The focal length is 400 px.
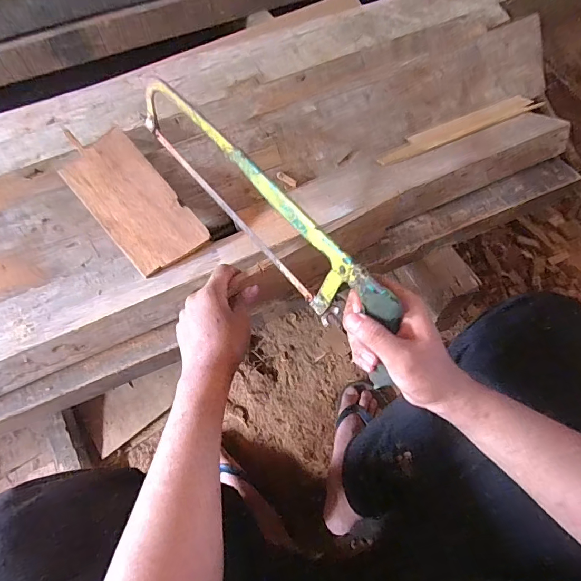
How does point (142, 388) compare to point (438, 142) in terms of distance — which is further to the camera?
point (142, 388)

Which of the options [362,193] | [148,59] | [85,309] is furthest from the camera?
[148,59]

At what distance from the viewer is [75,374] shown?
0.52 meters

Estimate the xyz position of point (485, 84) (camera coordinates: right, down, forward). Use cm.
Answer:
(36.0, -37.9, 72.8)

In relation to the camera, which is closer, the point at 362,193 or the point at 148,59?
the point at 362,193

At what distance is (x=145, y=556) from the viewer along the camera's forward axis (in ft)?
0.93

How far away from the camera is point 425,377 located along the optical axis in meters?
0.32

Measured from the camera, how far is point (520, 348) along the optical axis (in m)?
0.46

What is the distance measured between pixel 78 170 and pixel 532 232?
37.16 inches

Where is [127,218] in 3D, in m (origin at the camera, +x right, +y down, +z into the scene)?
(-0.227, -0.101, 0.551)

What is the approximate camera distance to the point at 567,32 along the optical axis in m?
1.43

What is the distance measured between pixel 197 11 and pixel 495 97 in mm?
740

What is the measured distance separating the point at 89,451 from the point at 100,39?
35.88 inches

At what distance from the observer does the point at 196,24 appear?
3.282ft

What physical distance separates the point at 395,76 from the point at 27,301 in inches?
26.69

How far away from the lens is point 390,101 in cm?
68.1

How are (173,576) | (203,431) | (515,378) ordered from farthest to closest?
(515,378) > (203,431) > (173,576)

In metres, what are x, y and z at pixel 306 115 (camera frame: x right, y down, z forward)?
(0.026, -0.283, 0.639)

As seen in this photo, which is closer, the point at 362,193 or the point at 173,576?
the point at 173,576

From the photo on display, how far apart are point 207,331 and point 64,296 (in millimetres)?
273

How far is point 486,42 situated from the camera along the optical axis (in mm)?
708

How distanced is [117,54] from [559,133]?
3.198 ft

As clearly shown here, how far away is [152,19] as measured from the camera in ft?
3.13
